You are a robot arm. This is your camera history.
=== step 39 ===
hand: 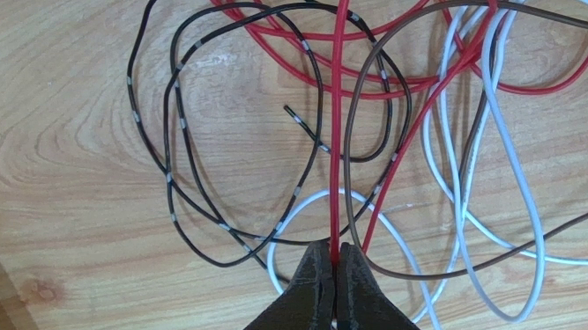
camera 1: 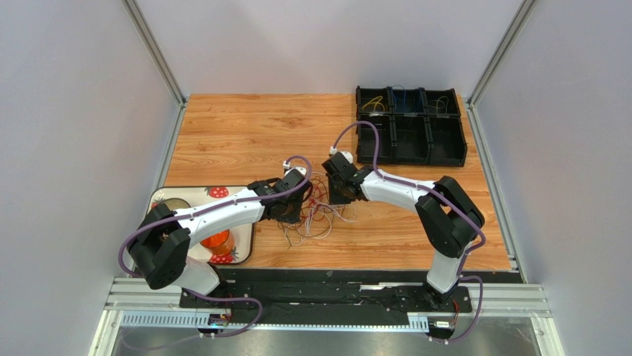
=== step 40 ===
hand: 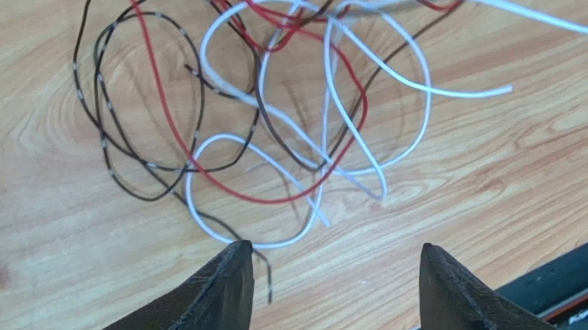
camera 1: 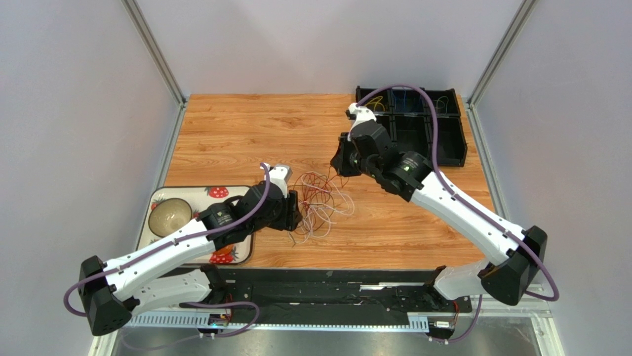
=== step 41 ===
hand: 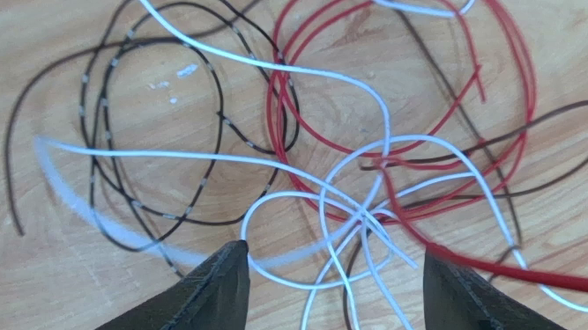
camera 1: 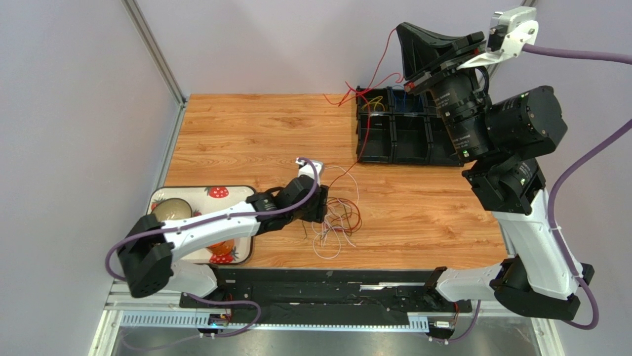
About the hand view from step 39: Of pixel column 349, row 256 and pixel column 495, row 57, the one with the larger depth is pixel column 495, row 57.
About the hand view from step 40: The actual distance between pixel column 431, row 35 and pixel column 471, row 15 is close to 2.7 centimeters.
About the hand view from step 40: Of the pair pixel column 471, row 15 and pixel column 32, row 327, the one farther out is pixel column 471, row 15.
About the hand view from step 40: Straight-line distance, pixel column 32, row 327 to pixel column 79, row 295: 2.5 centimeters.
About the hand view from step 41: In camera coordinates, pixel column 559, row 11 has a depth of 26.4 centimeters.
